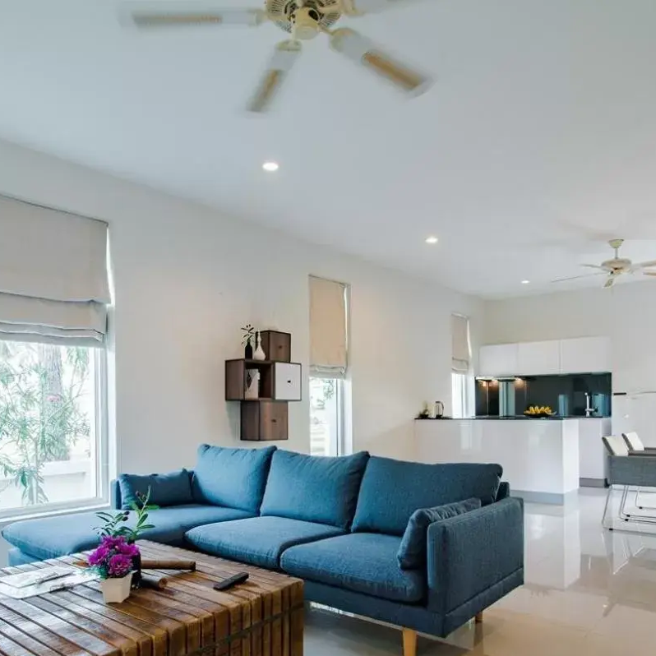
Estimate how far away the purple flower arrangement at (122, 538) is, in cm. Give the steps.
Opposite edges: (137, 494), (120, 578)
Real size across the view ≈ 31.5 cm
Apparent size = √((137 - 120)² + (578 - 494)²) = 86 px
Focal length ≈ 560 px
Distance = focal length · real size / apparent size = 560 · 31.5 / 86 = 205.1 cm
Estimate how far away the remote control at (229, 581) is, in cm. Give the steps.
Opposite edges: (213, 589), (249, 574)
Real size across the view ≈ 15.1 cm
Apparent size = √((249 - 213)² + (589 - 574)²) = 39 px
Distance = focal length · real size / apparent size = 560 · 15.1 / 39 = 216.8 cm
